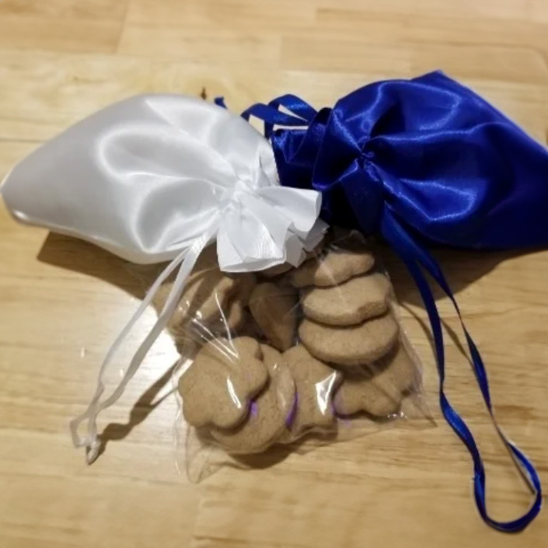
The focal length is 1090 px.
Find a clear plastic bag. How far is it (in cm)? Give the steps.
Position in the image: (289, 356)
Edges: (179, 391), (399, 321)
Apparent size = √((399 − 179)² + (391 − 321)²) = 231 px
Real size ≈ 10.2 cm
Depth = focal length × real size / apparent size = 1090 × 10.2 / 231 = 48.1 cm
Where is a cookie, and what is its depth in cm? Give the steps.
Position in the image: (263, 410)
Edges: (240, 452), (287, 365)
Apparent size = √((287 − 240)² + (452 − 365)²) = 99 px
Real size ≈ 4.3 cm
Depth = focal length × real size / apparent size = 1090 × 4.3 / 99 = 47.3 cm
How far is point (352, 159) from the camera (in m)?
0.487
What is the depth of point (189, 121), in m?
0.508
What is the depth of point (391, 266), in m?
0.526
